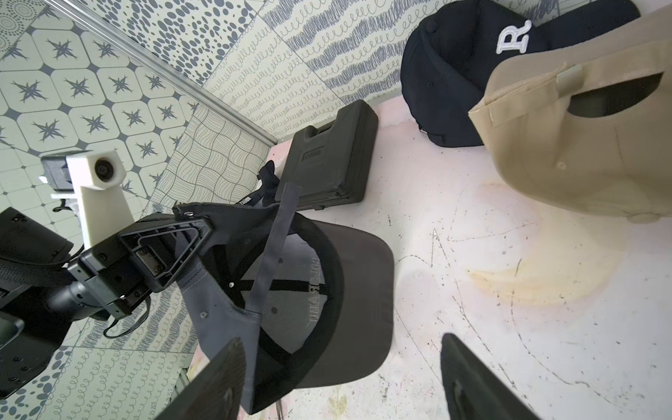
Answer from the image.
[INFO] camera depth of pixel <352, 409>: 13.1 in
[INFO] camera range to the cloth strap at <275, 241>: 9.1 in
[INFO] pixel <366, 108> ↔ the cloth strap at <275, 241> distance: 13.6 in
[INFO] pixel <528, 125> camera depth: 8.8 in
[INFO] camera range to the black case at <333, 156>: 18.5 in
[INFO] pixel <554, 410> depth value: 8.2 in
[INFO] camera-to-pixel <406, 249> distance: 14.3 in
